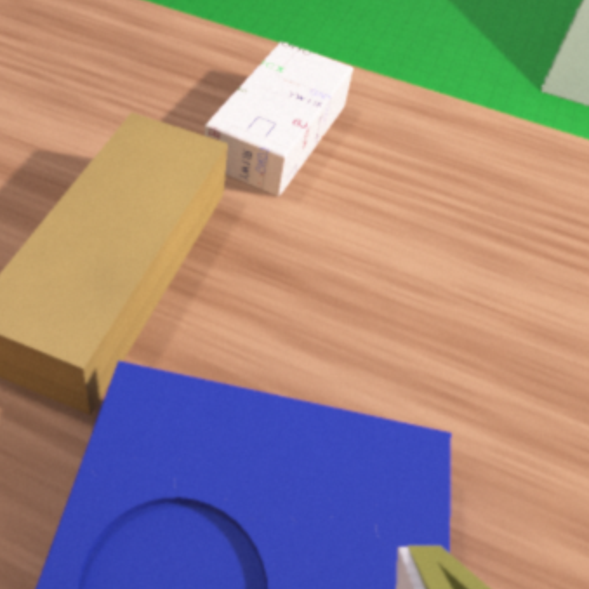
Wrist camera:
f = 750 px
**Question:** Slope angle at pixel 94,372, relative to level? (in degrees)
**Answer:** 90

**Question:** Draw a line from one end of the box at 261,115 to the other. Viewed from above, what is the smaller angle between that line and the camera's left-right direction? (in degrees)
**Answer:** 65

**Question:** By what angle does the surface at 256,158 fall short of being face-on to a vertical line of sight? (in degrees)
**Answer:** 90

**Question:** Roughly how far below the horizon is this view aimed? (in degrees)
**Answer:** 52

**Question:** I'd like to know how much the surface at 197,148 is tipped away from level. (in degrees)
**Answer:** 0

